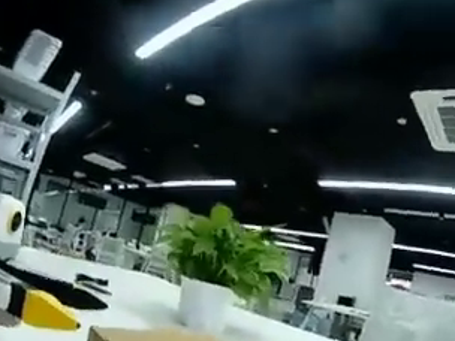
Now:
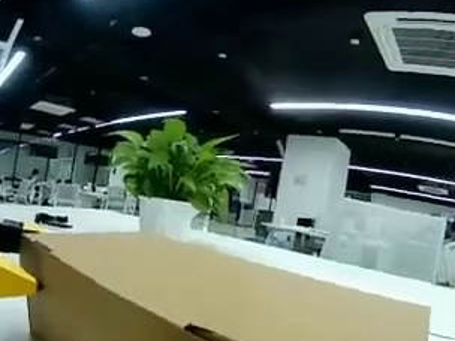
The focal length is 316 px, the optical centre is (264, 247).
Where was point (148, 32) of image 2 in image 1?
[202, 100]
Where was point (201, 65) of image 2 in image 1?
[252, 137]
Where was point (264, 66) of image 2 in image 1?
[313, 143]
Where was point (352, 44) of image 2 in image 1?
[399, 123]
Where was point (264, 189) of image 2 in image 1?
[307, 264]
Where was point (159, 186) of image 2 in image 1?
[202, 269]
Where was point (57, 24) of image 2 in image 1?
[114, 81]
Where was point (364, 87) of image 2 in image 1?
[410, 166]
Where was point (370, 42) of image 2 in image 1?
[416, 121]
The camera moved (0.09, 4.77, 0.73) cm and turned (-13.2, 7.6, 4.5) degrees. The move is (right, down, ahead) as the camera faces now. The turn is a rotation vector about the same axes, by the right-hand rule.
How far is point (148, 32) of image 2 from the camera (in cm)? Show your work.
Match in image 1: (202, 100)
Lens distortion: too large to triangulate
Depth by eye ≈ 261.5 cm
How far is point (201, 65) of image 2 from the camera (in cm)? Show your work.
Match in image 1: (252, 137)
Lens distortion: too large to triangulate
Depth by eye ≈ 334.1 cm
